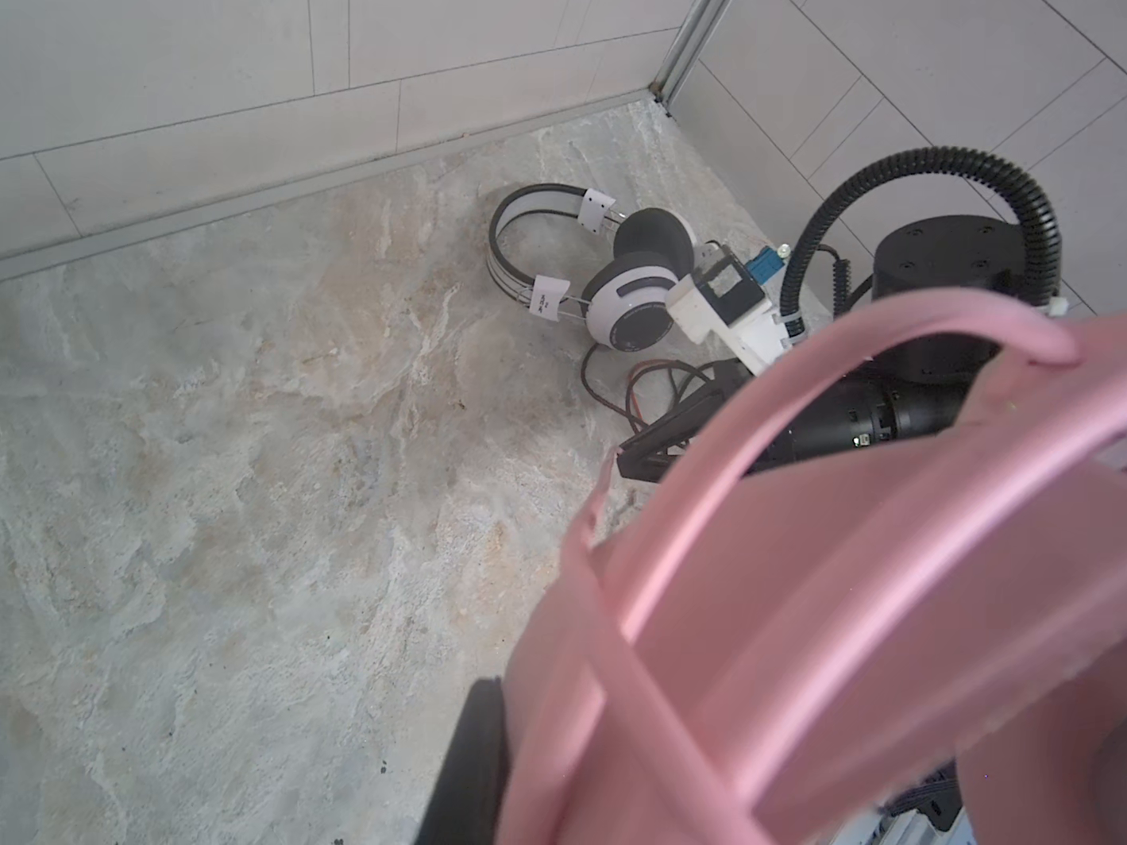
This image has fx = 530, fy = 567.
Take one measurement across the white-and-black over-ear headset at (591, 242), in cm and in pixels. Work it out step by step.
Real size: about 13.7 cm
Opposite edges: (566, 315), (608, 197)
Size in pixels = sqrt((608 - 566)^2 + (315 - 197)^2) = 125 px
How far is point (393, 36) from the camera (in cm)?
52.6
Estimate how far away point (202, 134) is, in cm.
49.4
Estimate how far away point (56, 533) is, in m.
0.39
